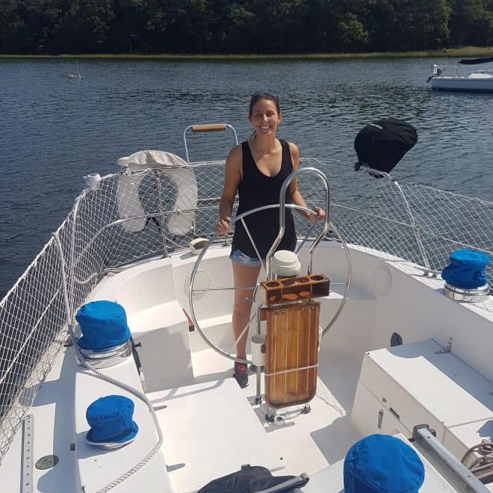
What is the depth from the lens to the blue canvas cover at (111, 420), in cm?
161.1
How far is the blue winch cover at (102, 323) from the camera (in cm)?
198.8
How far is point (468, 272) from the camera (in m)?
2.551
